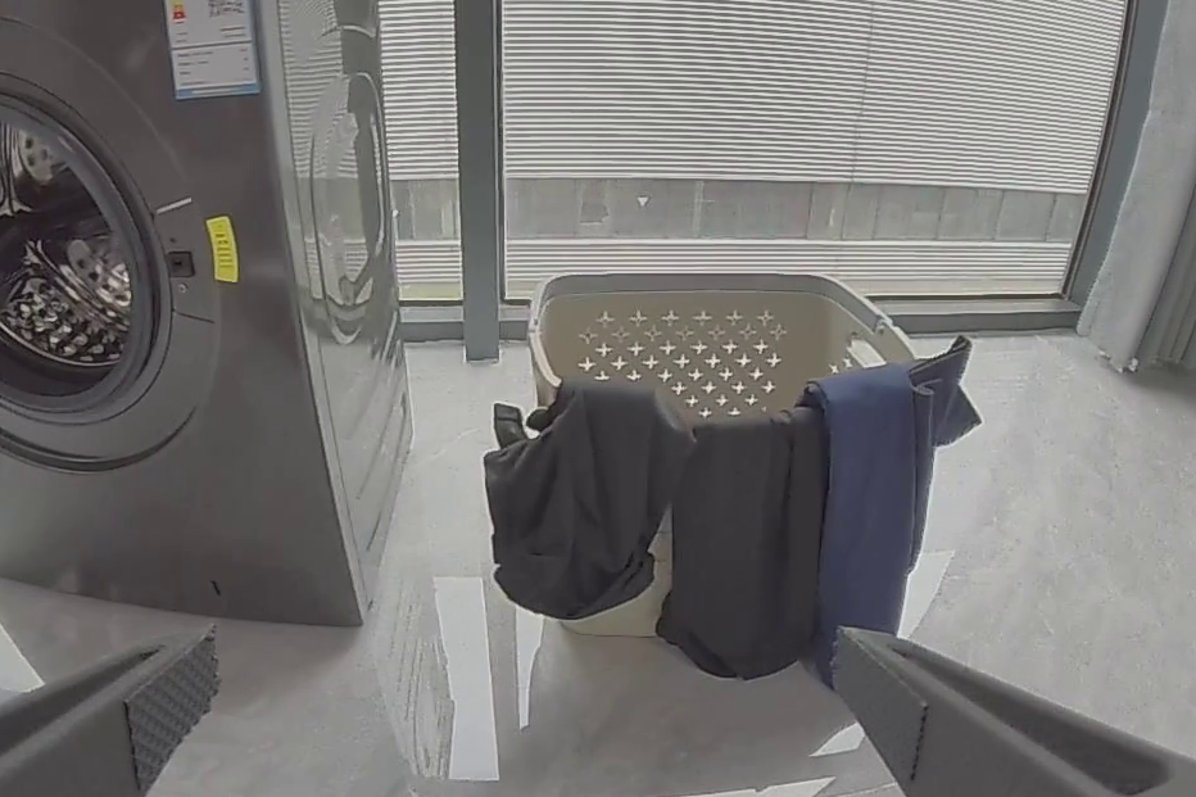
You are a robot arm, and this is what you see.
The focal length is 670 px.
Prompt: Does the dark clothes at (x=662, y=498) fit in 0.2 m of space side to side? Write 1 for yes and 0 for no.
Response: 1

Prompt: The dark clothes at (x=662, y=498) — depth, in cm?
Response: 55 cm

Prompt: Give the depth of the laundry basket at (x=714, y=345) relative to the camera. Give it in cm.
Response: 80 cm

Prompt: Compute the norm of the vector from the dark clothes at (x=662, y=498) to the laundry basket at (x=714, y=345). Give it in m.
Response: 0.30 m

